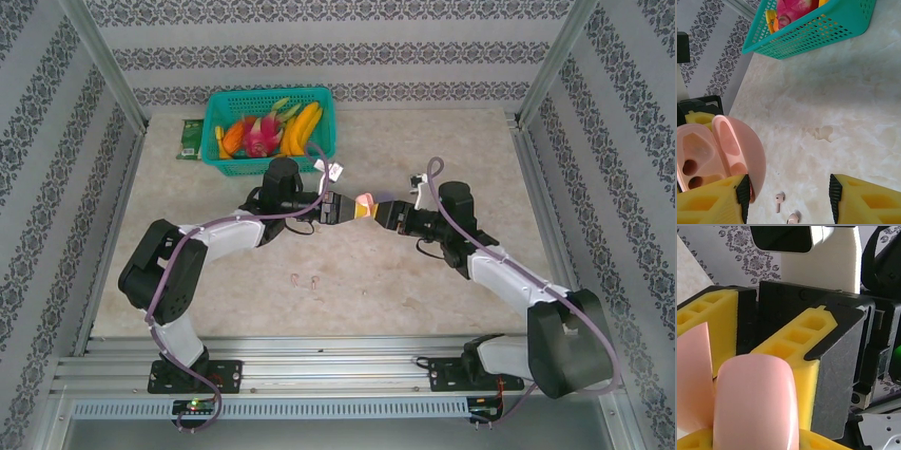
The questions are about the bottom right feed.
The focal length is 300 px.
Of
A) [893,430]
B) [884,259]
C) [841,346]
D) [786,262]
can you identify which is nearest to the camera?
[841,346]

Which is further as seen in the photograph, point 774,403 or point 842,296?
point 842,296

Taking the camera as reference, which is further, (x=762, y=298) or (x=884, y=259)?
(x=884, y=259)

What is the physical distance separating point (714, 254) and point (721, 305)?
0.50 meters

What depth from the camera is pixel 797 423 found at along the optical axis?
0.07 meters

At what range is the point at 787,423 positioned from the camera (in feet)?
0.21

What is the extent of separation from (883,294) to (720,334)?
0.386ft

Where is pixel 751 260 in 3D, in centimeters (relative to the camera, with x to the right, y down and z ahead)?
(-8.0, -16.3, 62.0)

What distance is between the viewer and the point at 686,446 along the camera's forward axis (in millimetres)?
78

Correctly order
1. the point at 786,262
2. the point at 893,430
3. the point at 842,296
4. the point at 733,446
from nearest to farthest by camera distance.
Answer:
the point at 733,446 → the point at 842,296 → the point at 786,262 → the point at 893,430

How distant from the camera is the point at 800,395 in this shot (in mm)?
106

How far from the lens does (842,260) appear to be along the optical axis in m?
0.17

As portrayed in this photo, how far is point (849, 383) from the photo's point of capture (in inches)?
5.29

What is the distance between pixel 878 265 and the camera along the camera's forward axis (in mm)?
211

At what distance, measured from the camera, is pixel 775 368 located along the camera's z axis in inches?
2.78

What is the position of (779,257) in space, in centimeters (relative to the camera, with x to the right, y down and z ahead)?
(-2.1, -16.8, 61.4)

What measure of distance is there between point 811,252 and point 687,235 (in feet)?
1.66

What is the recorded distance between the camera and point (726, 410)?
63 mm

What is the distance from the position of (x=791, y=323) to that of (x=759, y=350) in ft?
0.07

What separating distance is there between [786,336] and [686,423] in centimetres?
5.6

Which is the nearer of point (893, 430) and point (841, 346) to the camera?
point (841, 346)

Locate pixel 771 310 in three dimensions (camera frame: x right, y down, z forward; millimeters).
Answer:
(-11, -16, 180)
